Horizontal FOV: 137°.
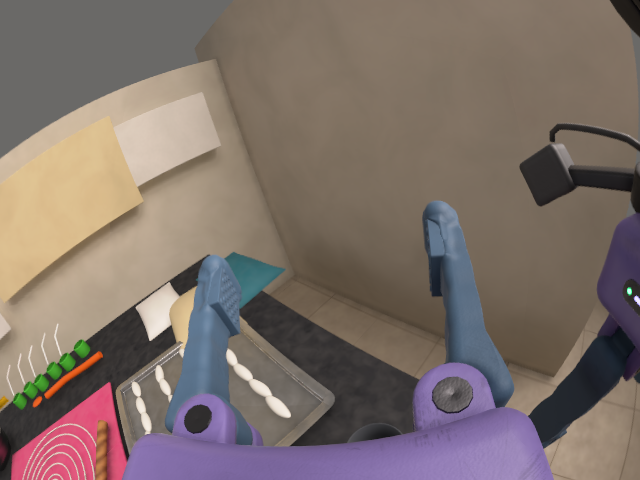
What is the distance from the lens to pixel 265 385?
2.000ft

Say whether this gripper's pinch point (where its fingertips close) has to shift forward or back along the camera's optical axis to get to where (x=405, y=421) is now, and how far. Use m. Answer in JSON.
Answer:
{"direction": "forward", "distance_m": 0.349}

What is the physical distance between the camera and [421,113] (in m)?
0.86

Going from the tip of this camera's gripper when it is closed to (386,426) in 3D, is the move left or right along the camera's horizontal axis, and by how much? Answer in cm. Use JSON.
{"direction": "right", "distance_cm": 9.5}

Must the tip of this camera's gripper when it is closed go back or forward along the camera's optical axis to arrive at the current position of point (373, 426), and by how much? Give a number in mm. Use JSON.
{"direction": "forward", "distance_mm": 189}

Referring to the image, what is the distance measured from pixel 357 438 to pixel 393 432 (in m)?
0.06

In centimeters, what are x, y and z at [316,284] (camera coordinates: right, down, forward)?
(-2.9, 37.5, 223.1)

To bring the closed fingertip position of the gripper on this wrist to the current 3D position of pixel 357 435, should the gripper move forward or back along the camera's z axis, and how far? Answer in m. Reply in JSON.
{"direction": "forward", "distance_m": 0.185}

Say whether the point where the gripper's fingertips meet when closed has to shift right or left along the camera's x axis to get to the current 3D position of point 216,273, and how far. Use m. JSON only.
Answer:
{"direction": "left", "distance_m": 0.053}

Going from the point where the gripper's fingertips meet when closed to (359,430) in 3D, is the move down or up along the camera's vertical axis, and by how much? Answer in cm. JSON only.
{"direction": "down", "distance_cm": 27.5}

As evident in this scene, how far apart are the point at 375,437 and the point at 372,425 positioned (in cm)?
4.4

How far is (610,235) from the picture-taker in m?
0.51

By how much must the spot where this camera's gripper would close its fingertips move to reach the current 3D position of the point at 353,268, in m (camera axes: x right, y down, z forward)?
(0.215, 0.179, 1.579)

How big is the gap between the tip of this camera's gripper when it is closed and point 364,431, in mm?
345

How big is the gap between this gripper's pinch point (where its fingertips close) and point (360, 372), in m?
0.62

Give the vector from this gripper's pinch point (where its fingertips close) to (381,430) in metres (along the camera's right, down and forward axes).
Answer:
(0.090, 0.281, 0.189)

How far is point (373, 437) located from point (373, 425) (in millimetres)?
41

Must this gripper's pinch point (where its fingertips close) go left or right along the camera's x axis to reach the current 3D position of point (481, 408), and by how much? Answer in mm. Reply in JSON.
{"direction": "right", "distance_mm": 31}

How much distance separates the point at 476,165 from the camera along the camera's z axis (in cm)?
81.5

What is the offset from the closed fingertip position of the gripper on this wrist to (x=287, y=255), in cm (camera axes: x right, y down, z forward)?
(-28.8, 13.0, 220.2)
